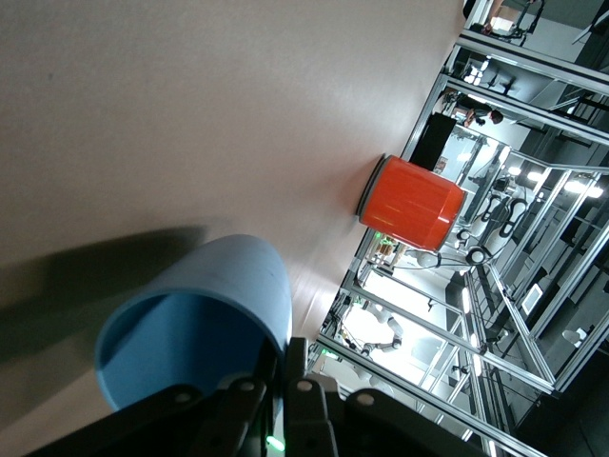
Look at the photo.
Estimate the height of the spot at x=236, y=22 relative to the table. 0.0 inches
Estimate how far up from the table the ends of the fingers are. 3.6 inches
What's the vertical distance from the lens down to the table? 4.2 inches
